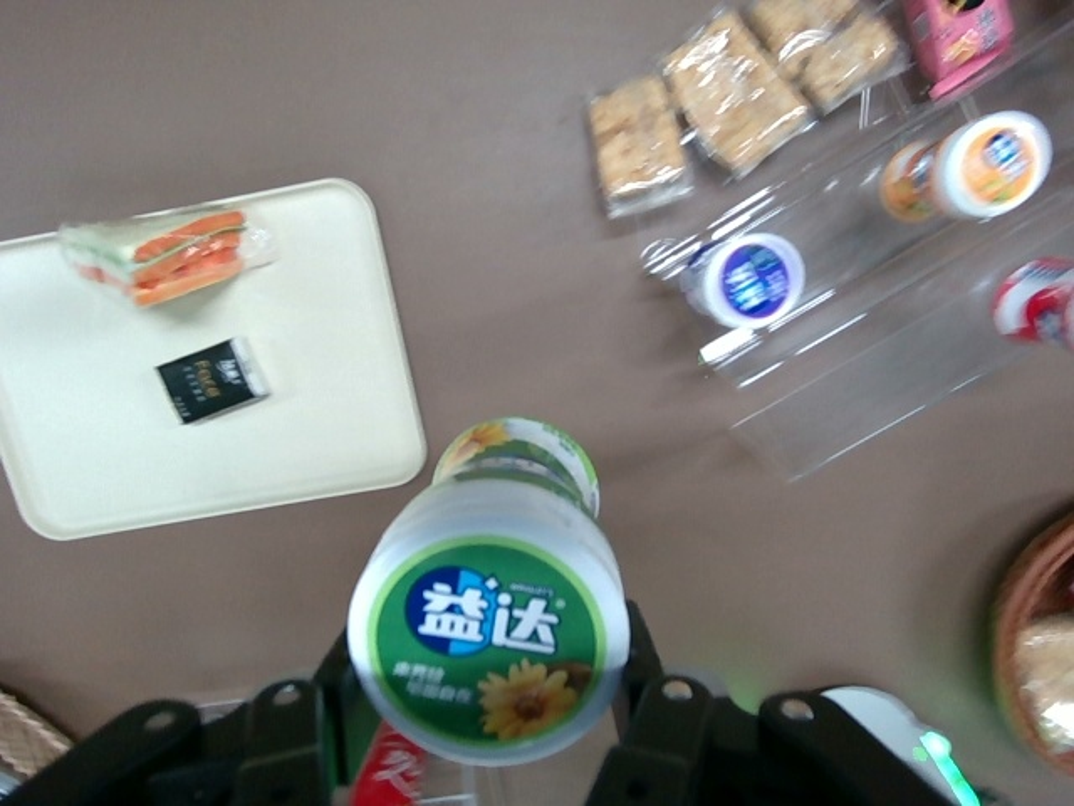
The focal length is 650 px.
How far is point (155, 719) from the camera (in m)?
0.10
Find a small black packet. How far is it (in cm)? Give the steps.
Location: (213, 378)
Edges: (172, 396), (252, 366)
Size in the image = sqrt((252 - 172)**2 + (396 - 366)**2) = 85 px
Real size ~ 7.3 cm
Depth = focal length * real size / size in the image = 650 * 7.3 / 85 = 55.8 cm
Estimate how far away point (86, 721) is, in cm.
64.3
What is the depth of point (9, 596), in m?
0.62
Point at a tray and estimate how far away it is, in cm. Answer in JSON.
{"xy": [98, 454], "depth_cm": 58.6}
